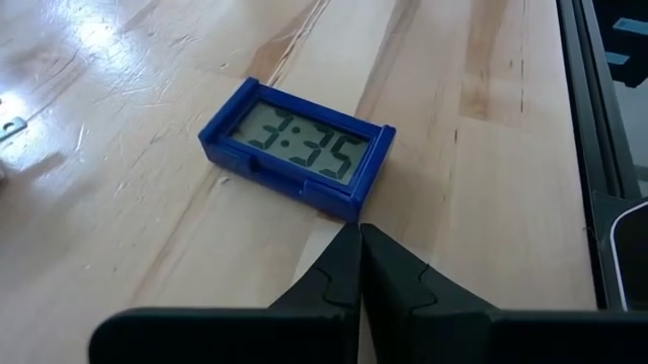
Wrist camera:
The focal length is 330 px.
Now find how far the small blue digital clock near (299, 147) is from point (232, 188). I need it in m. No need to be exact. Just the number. 0.03
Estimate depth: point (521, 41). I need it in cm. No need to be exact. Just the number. 17
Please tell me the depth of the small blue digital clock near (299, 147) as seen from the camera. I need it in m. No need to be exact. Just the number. 0.10
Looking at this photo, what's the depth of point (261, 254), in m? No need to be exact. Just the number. 0.10
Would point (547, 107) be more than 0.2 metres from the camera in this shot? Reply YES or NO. NO
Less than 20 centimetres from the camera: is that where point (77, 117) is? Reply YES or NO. YES
